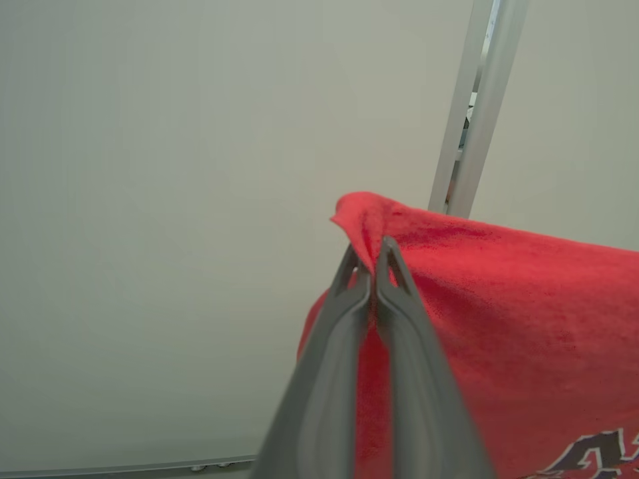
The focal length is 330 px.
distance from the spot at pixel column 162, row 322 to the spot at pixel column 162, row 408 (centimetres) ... 19.5
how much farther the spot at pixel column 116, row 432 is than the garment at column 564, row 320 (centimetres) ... 51.0
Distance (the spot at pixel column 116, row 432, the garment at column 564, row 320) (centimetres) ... 78.1
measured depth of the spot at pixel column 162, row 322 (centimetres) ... 56.2
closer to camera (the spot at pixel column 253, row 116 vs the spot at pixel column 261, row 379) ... spot at pixel column 253, row 116
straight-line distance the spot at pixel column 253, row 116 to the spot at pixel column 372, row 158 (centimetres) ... 17.7
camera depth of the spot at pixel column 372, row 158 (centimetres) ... 47.8
